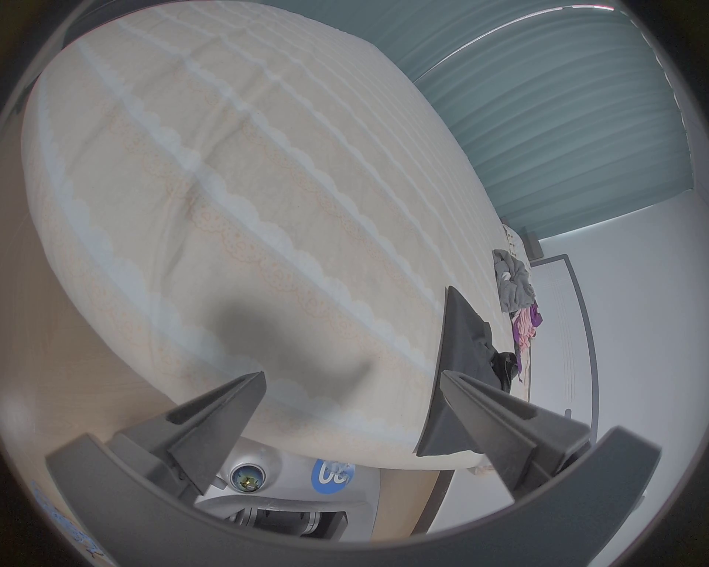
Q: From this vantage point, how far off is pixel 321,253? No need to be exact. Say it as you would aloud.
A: Fourteen centimetres.
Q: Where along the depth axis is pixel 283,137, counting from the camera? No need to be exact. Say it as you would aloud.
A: Thirteen centimetres.
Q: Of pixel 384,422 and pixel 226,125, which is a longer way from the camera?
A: Pixel 384,422.
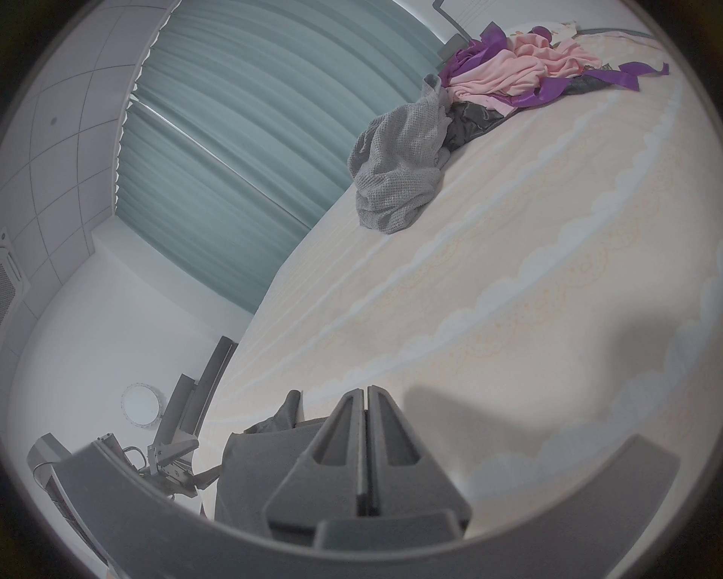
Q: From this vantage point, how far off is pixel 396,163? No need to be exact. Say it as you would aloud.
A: Nineteen centimetres.
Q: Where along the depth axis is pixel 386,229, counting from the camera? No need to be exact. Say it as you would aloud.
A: Twenty-three centimetres.
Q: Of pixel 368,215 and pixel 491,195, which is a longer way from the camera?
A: Pixel 368,215.
